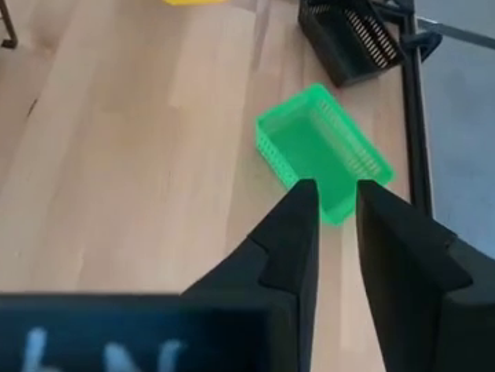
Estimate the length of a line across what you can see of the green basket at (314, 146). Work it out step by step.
Real size ≈ 11.8 cm
Edges: (283, 184), (355, 124)
Apparent size = √((355 − 283)² + (184 − 124)²) = 94 px
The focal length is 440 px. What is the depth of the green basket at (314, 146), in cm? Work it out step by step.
Distance from the camera = focal length × real size ÷ apparent size = 440 × 11.8 ÷ 94 = 55.2 cm
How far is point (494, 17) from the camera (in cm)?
220.0
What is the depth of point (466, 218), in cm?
157.3
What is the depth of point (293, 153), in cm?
56.0
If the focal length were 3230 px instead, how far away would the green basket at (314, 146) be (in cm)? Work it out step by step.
Distance from the camera = focal length × real size ÷ apparent size = 3230 × 11.8 ÷ 94 = 405.5 cm
